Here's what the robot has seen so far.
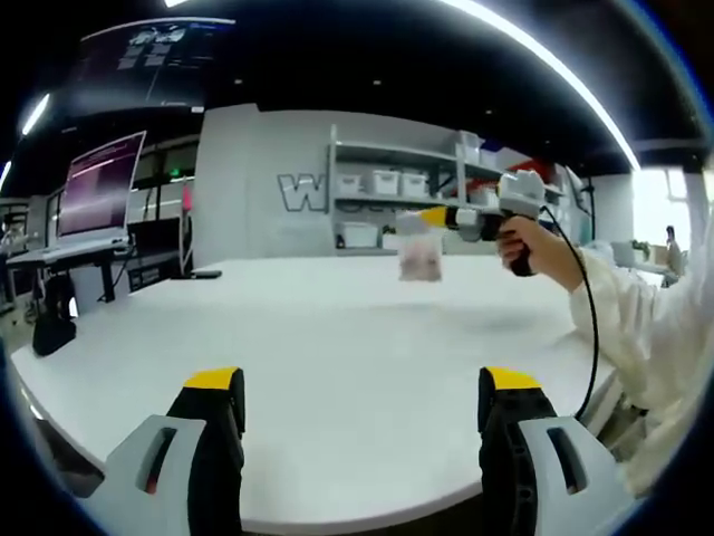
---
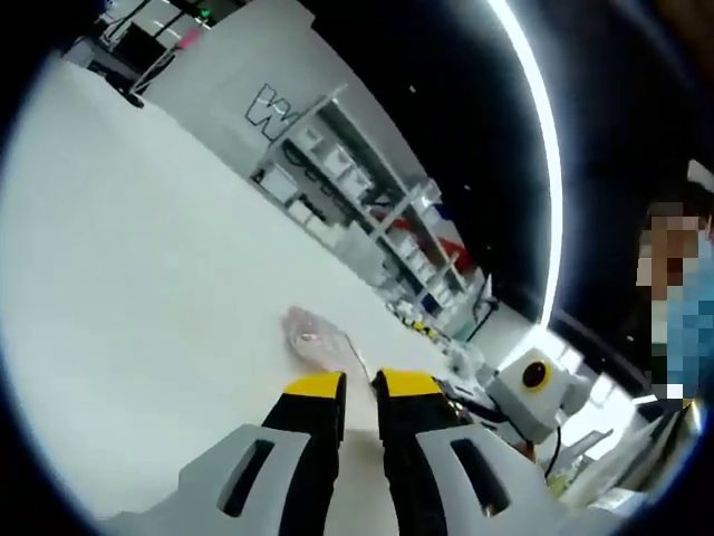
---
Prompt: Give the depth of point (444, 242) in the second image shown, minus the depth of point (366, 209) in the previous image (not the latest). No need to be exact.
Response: 188 cm

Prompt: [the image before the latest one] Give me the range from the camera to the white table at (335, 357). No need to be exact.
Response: 23 cm

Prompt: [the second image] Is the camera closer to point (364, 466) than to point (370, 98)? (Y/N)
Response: Y

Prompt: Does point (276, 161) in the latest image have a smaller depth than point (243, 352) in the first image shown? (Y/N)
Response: N

